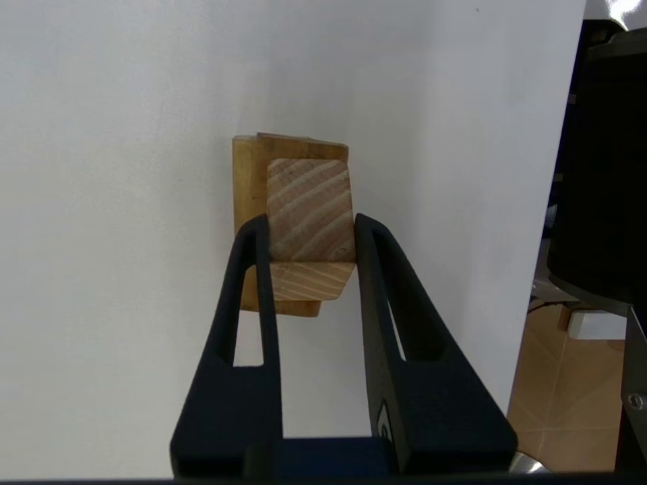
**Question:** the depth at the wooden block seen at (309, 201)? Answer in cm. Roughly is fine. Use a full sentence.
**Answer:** The estimated depth of the wooden block seen at (309, 201) from the camera is 12 cm.

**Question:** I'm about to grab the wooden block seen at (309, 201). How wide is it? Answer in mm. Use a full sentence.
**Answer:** The wooden block seen at (309, 201) measures 24 mm across.

